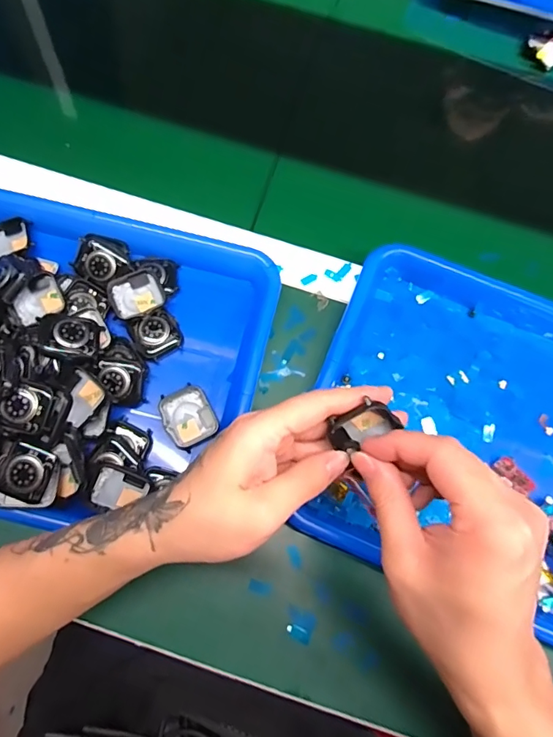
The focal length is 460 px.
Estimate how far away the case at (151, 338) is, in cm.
37.7
